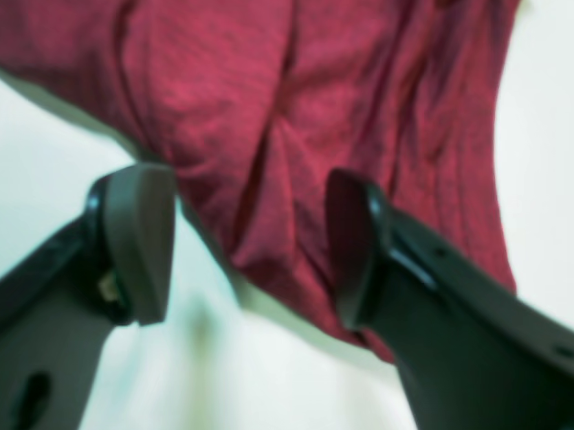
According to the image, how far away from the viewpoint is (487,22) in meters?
0.178

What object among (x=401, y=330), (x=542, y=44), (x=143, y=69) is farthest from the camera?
(x=542, y=44)

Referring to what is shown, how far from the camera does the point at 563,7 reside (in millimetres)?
193

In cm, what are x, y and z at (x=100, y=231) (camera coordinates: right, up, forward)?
(-3.9, -0.3, 7.6)

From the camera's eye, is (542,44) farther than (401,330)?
Yes

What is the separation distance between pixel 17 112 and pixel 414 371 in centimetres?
17.6

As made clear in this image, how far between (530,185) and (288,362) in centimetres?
13.0

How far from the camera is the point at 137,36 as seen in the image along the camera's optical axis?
13.6cm

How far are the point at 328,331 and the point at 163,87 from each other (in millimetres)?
111

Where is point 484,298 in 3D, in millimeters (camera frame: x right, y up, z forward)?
(32, -14, 65)

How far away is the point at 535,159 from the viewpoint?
178 mm

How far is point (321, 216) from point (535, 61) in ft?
0.421

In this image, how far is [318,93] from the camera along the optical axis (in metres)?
0.168

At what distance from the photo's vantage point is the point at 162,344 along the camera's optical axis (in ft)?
0.469

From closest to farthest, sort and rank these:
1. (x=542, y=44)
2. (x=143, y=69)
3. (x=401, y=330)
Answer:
1. (x=401, y=330)
2. (x=143, y=69)
3. (x=542, y=44)

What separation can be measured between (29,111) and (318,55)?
127 mm

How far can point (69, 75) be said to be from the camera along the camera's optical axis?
13.9 centimetres

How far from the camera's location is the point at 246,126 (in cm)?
14.3

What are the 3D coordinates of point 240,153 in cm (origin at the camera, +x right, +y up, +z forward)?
(-1.8, 2.3, 14.3)

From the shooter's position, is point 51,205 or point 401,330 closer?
point 401,330

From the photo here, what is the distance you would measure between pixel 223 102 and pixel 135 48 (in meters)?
0.038

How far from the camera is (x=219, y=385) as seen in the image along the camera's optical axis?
0.144m
